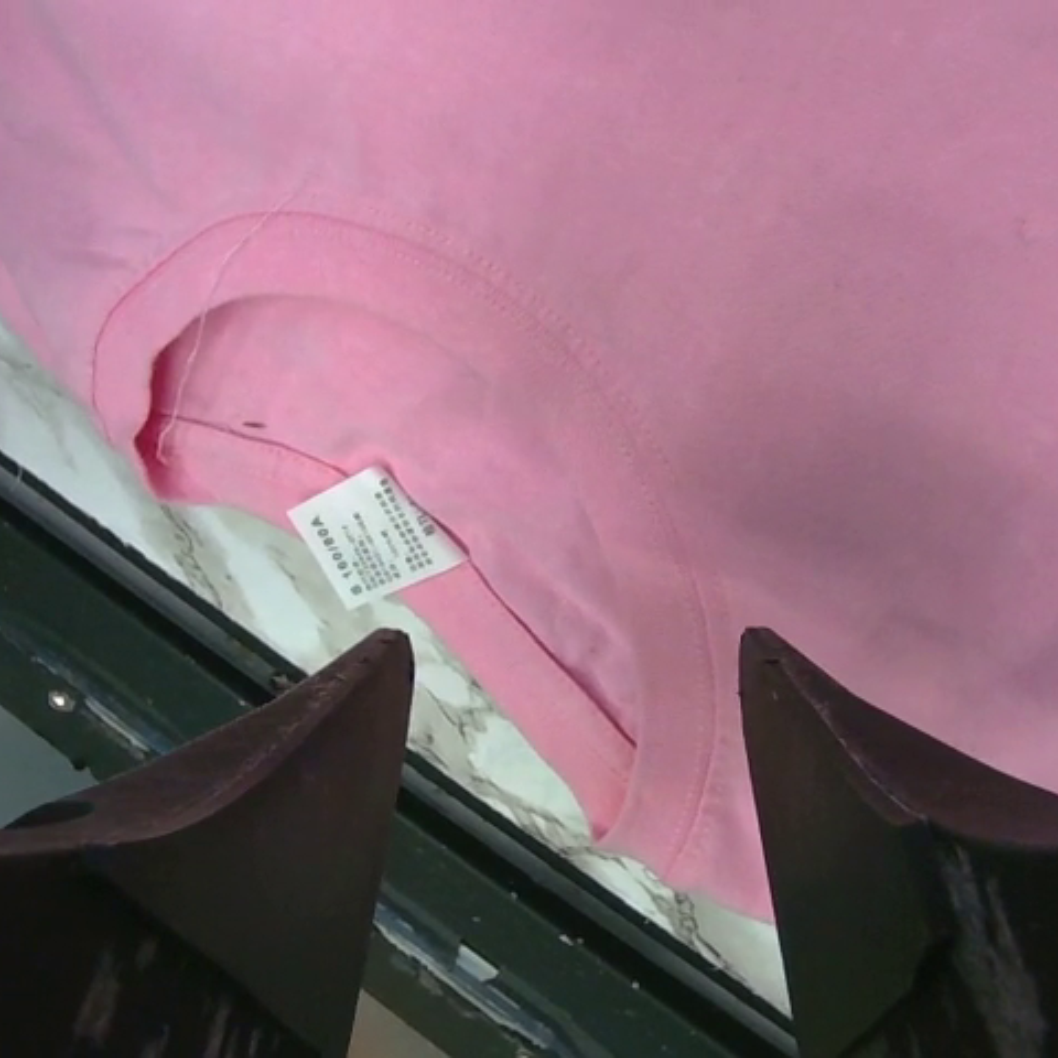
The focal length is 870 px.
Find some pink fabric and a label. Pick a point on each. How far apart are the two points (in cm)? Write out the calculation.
Pink fabric: pixel (869, 329), depth ≈ 14.3 cm
Label: pixel (373, 541), depth ≈ 21.9 cm
Offset across the image ≈ 10.9 cm
Depth offset = 21.9 - 14.3 = 7.6 cm
Distance = √(offset across the image² + depth offset²) = √(10.9² + 7.6²) = 13.3 cm
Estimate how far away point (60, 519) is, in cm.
30.9
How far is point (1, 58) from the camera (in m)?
0.206
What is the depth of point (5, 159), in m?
0.223
